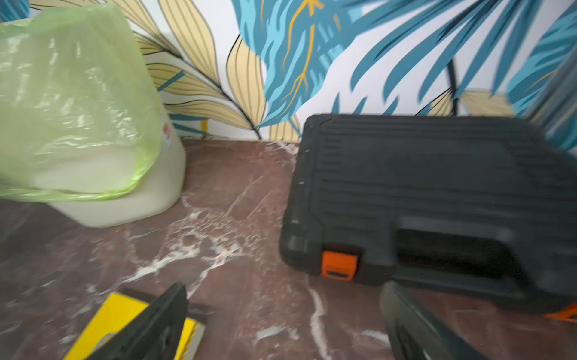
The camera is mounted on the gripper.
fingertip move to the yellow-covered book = 210 mm left, 169 mm down, 98 mm forward
